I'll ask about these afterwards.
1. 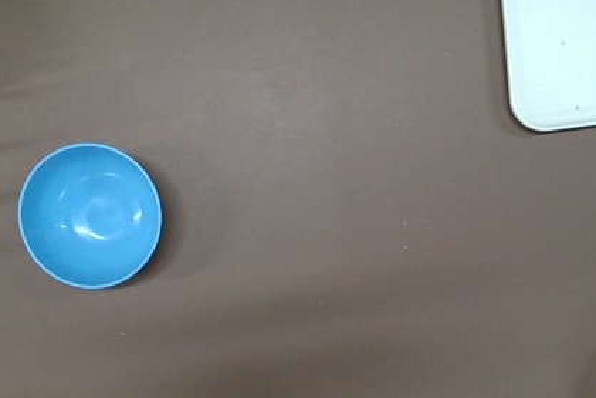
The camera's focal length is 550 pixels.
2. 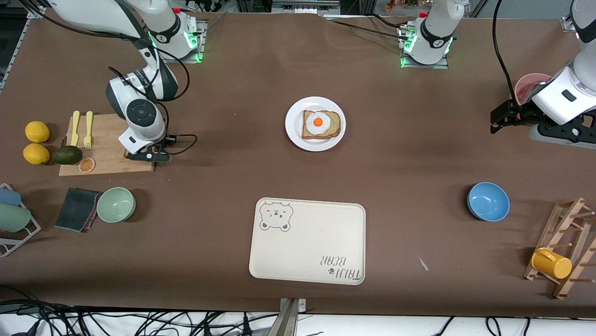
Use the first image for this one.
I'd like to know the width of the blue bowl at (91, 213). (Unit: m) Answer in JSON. {"answer_m": 0.135}
